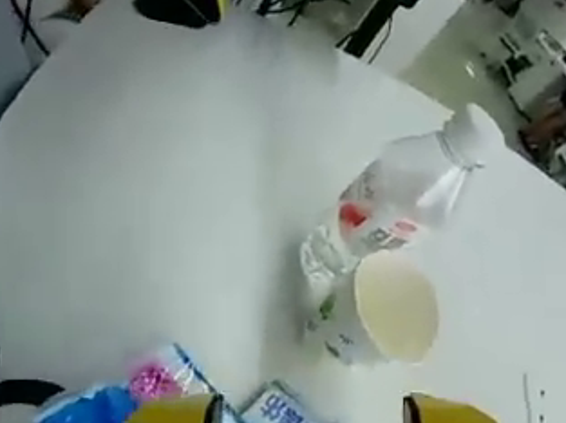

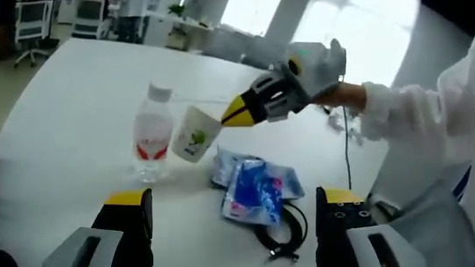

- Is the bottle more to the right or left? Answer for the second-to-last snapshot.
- Right.
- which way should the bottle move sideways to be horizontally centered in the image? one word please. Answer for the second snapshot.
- Right.
